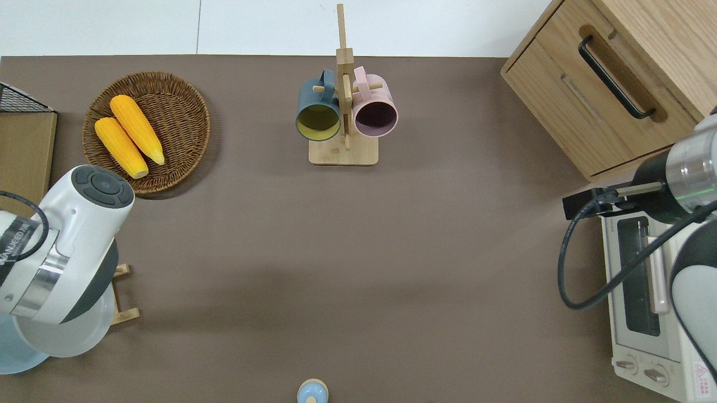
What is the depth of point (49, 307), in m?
0.406
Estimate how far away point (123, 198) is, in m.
0.469
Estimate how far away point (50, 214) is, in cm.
45.1
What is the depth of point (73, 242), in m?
0.423
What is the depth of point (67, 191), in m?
0.437
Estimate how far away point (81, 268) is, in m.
0.422
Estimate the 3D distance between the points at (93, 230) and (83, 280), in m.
0.055
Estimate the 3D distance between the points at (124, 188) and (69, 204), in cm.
5.9
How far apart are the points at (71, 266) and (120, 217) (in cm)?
7.2
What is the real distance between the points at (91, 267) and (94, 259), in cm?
1.0
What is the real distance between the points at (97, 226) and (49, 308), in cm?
9.4
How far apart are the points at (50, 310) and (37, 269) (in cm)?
4.7
